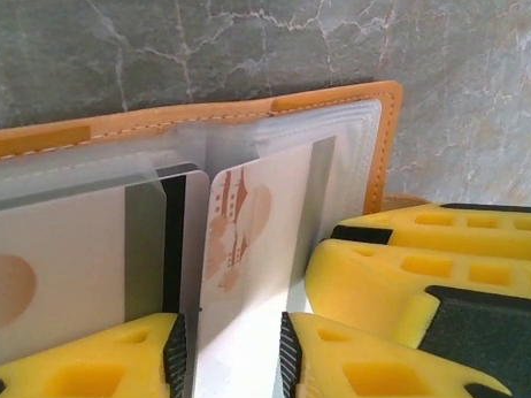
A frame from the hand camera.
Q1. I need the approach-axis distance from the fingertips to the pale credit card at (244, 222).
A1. around 0.012 metres

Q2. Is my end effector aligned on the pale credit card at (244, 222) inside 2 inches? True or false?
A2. true

